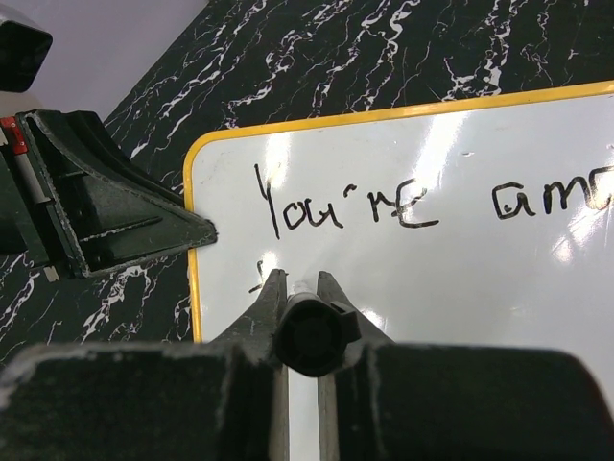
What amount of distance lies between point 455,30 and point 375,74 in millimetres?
119

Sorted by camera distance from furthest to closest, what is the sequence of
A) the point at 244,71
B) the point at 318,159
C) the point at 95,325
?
the point at 244,71
the point at 95,325
the point at 318,159

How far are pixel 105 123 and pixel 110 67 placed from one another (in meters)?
0.095

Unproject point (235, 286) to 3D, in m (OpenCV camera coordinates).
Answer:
(-0.048, 0.033, 0.241)

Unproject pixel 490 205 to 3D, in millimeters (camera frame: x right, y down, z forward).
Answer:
(92, -15, 192)

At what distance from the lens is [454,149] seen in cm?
19.6

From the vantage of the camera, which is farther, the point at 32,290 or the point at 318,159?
the point at 32,290

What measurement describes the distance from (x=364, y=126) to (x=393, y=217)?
0.054 metres

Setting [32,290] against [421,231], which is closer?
[421,231]

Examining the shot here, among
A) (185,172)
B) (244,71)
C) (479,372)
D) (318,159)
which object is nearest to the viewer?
(479,372)

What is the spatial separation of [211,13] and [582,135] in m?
0.669

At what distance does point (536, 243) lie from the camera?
7.32 inches

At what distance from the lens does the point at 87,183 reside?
22.6 centimetres

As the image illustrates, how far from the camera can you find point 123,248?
0.239m

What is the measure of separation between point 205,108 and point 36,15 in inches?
9.76

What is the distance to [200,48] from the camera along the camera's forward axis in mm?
613

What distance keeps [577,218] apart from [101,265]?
268 millimetres

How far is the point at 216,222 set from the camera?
243 mm

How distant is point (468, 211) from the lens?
195 mm

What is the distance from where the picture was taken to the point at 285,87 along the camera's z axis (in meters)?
0.508

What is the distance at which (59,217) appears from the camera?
0.218 metres

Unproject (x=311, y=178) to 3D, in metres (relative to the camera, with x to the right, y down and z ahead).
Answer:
(0.000, -0.033, 0.222)

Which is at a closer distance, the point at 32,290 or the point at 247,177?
the point at 247,177
